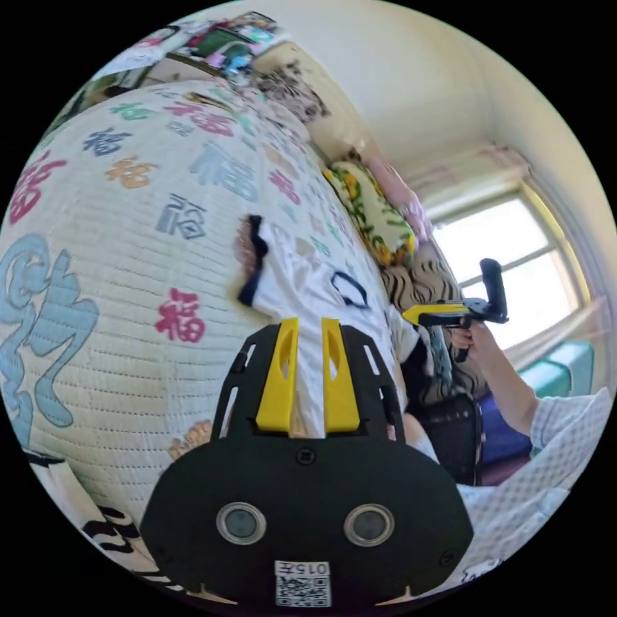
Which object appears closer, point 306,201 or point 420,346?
point 306,201

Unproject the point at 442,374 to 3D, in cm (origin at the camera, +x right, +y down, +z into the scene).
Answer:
(74.8, 33.9, 84.6)

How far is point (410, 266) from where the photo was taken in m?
1.481

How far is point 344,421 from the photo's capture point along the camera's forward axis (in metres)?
0.061

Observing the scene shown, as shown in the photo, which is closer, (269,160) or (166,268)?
(166,268)

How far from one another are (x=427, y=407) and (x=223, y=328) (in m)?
1.458

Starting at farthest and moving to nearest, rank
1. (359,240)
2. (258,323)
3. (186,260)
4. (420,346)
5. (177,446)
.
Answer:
1. (359,240)
2. (420,346)
3. (258,323)
4. (186,260)
5. (177,446)

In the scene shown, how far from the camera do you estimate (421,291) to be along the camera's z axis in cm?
132.3

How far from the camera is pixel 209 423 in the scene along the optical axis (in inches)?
5.72

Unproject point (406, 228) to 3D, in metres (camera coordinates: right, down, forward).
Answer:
(0.717, -0.659, 1.172)

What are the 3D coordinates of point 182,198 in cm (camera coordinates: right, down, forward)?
(-18.8, -16.8, 18.6)

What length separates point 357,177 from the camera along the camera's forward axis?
1.229 meters

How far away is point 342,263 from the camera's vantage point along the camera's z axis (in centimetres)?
62.3

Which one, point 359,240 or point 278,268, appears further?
point 359,240

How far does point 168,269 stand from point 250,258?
0.135 meters

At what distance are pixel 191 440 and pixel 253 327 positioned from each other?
15.7 cm

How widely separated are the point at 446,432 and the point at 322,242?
1.190 m

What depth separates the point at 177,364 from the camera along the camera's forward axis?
5.57 inches

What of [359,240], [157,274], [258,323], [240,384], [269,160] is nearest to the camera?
[240,384]

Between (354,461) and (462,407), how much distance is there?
1342 millimetres

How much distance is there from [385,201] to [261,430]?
1.675 m

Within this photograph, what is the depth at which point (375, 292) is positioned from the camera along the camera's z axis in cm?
96.5

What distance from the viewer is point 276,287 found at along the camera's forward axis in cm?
30.2
